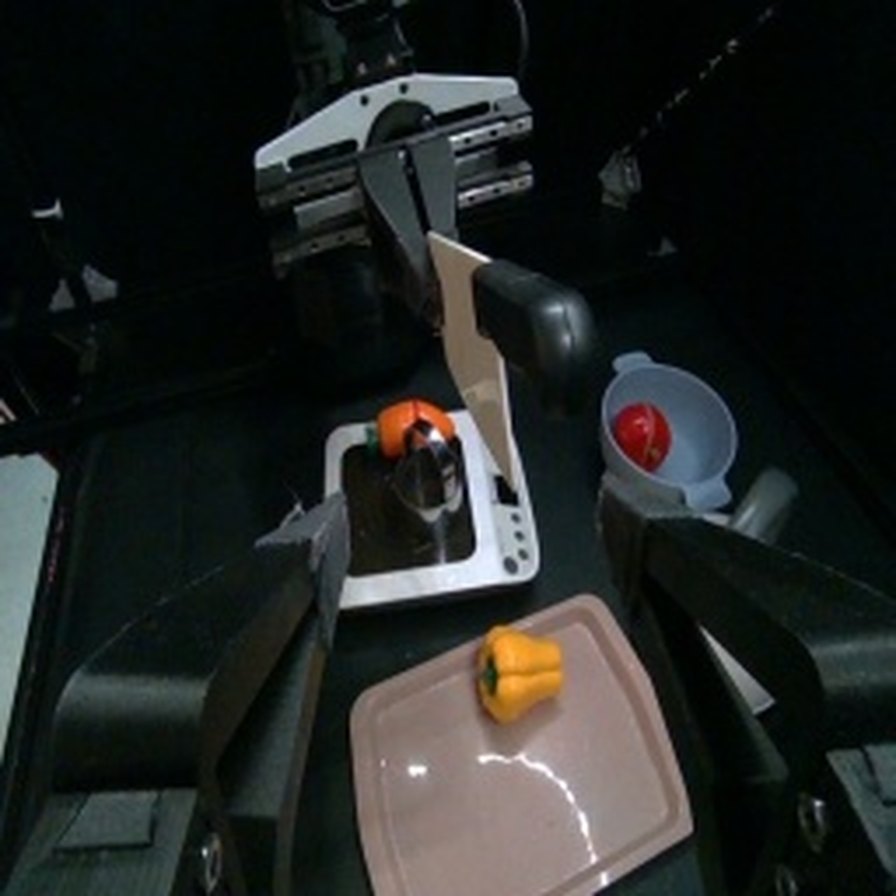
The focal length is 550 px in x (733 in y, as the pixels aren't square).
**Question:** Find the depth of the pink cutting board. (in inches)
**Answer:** 15.1 in

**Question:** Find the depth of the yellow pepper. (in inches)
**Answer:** 15.3 in

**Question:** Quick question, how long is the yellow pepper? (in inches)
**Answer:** 2.4 in

